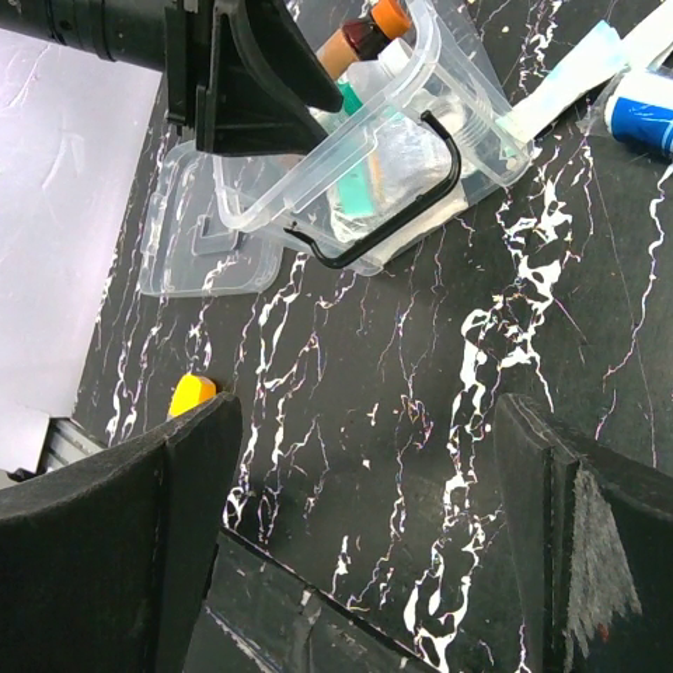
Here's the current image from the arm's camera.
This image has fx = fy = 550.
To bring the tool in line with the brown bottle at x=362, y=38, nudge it left.
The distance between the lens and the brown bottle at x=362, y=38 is 41 cm.
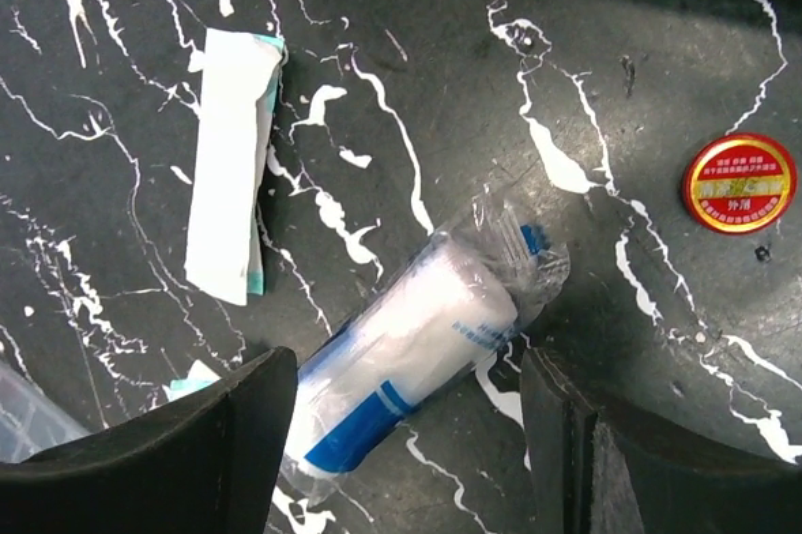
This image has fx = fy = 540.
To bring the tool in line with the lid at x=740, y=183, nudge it right.
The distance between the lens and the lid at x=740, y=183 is 14 cm.
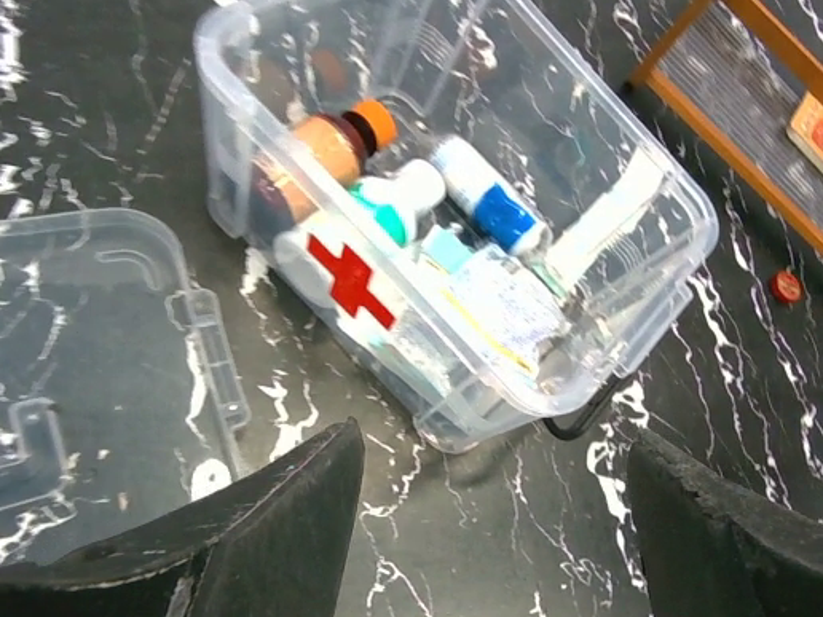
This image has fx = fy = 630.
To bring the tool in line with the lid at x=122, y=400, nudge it left.
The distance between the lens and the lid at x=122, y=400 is 30 cm.
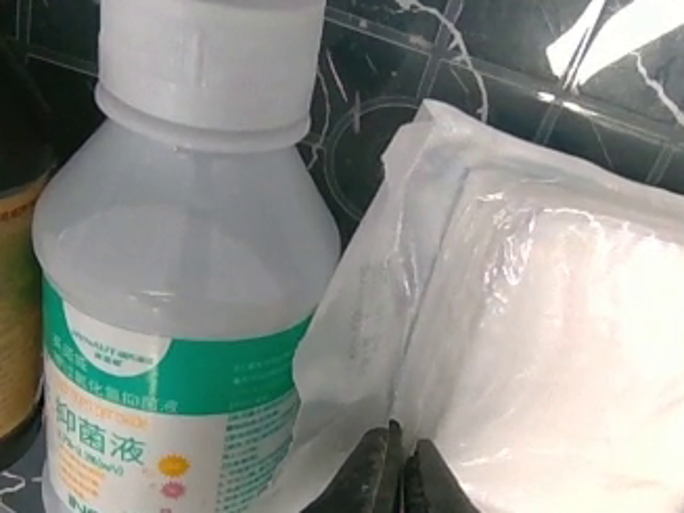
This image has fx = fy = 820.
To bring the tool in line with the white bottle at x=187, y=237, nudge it left.
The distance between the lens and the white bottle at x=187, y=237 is 11 cm.
